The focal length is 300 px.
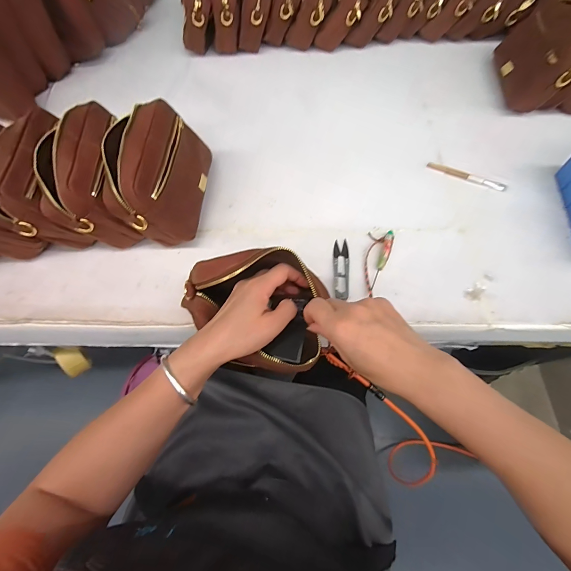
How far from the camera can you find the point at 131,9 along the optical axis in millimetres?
724

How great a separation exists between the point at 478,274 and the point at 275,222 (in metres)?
0.311

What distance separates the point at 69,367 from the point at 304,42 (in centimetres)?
88.0

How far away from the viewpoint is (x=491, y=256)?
44.3cm

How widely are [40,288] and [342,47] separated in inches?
31.02

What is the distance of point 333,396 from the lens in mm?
530

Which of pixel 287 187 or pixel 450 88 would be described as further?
pixel 450 88

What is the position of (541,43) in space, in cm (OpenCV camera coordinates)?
(46.2, -43.8, 54.4)

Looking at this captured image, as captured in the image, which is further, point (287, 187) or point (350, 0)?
point (350, 0)

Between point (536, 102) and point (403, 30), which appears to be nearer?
point (536, 102)

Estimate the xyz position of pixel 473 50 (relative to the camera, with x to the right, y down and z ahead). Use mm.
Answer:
(416, -522, 667)

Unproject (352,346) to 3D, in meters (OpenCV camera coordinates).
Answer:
(0.058, 0.052, 0.261)

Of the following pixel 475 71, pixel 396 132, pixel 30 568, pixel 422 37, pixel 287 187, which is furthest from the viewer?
pixel 422 37

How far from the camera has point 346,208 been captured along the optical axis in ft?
1.620

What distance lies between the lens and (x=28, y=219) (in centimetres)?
39.7

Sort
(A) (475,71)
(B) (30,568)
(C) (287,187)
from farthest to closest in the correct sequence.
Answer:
(A) (475,71)
(C) (287,187)
(B) (30,568)

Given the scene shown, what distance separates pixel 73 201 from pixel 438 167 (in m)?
0.565

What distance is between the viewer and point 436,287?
0.429m

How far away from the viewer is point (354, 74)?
666 millimetres

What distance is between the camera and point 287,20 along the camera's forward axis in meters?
0.654

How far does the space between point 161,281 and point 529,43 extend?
2.617 ft

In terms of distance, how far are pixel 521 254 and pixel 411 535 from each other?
672mm

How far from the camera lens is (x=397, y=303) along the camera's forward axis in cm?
41.7
